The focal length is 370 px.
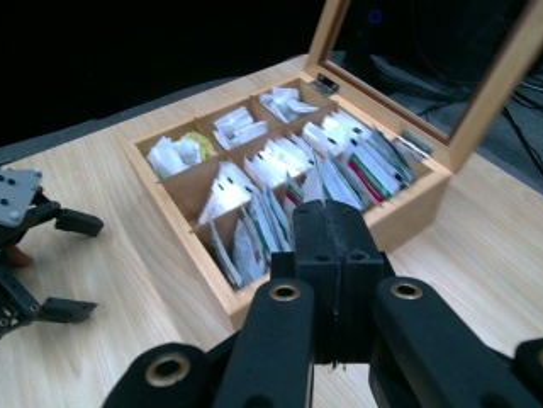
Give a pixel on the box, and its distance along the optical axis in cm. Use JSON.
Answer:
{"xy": [190, 247], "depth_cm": 29.0}

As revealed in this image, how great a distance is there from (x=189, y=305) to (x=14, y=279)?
0.137 meters

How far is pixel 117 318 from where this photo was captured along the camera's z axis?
336 mm

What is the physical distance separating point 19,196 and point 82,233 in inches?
4.47

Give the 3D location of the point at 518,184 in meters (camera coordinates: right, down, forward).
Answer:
(0.283, -0.022, 0.405)

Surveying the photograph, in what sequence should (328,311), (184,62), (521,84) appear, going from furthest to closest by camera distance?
(521,84)
(184,62)
(328,311)

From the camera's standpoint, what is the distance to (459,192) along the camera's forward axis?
40.3 centimetres

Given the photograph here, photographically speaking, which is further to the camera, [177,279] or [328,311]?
[177,279]

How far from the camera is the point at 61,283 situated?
36.6cm

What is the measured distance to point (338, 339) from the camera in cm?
8.0

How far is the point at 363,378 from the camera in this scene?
28.4 cm

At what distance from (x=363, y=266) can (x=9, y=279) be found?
318mm

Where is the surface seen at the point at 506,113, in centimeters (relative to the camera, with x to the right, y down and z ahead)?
(99.6, -38.5, 149.6)

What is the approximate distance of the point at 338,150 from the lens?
13.98 inches

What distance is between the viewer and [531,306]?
31.0cm

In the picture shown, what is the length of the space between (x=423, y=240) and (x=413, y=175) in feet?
0.284

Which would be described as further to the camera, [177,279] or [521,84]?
[521,84]

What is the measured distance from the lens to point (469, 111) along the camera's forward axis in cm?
30.9
